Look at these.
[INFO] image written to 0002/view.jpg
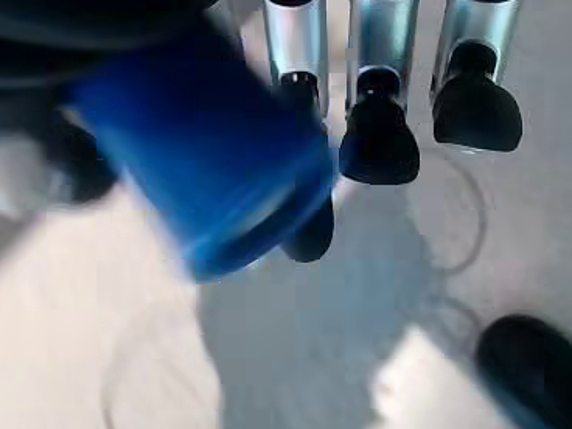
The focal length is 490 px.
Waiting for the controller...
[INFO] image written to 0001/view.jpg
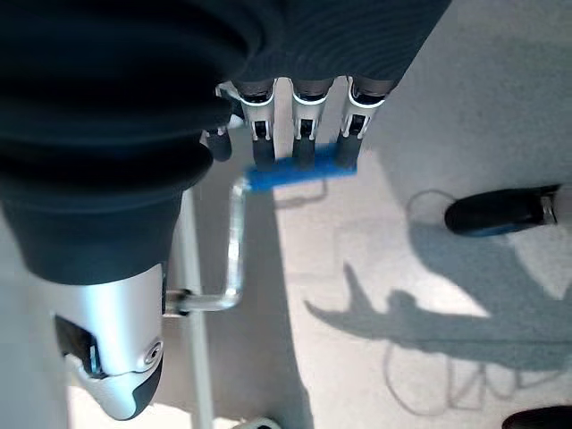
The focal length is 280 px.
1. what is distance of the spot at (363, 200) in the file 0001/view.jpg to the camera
0.537 metres.
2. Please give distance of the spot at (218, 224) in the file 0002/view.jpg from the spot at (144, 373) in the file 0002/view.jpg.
Straight line: 0.363 metres.
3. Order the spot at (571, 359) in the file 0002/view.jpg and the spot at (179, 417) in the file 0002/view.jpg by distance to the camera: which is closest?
Closer: the spot at (571, 359) in the file 0002/view.jpg
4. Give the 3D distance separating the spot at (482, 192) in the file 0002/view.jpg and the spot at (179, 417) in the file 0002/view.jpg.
Around 0.291 metres.
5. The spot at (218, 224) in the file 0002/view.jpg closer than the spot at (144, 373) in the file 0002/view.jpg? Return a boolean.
True
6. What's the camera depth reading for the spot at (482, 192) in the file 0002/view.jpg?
Approximately 0.357 metres.
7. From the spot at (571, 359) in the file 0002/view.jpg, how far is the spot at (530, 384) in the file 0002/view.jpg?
Around 0.033 metres.
